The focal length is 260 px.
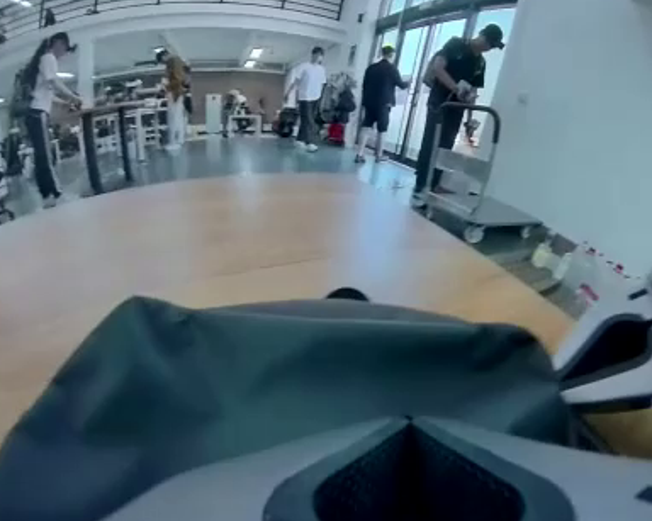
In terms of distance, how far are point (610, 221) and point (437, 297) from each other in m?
2.29

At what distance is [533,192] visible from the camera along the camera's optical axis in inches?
72.84

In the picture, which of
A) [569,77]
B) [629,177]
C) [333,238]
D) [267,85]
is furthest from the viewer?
[267,85]

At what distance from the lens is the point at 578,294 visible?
139.1 cm

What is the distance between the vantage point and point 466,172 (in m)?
1.47

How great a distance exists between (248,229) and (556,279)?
220.5 cm

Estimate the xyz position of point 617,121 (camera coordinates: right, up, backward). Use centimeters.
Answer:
(211.4, 122.9, -104.3)

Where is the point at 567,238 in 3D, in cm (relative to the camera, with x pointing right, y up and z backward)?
(205.7, 26.1, -157.6)

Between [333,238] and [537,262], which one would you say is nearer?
[333,238]

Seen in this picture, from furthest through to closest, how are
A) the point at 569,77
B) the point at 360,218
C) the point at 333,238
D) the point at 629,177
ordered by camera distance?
the point at 569,77, the point at 629,177, the point at 360,218, the point at 333,238

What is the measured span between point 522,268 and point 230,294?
2009 millimetres

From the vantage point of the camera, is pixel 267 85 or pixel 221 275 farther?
pixel 267 85

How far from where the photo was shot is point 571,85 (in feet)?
4.38

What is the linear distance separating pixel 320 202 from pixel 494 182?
255.7 cm

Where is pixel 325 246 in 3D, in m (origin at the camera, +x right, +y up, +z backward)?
(-0.002, 0.019, -0.373)

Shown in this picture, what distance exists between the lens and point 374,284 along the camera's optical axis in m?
0.30

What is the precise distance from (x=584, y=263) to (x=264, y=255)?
90.93 inches

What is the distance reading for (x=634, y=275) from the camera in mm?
1030

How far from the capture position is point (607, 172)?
1.20m

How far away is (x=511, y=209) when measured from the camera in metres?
1.94

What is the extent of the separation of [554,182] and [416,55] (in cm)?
336.0

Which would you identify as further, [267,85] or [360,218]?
[267,85]

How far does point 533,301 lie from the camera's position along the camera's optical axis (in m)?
0.27
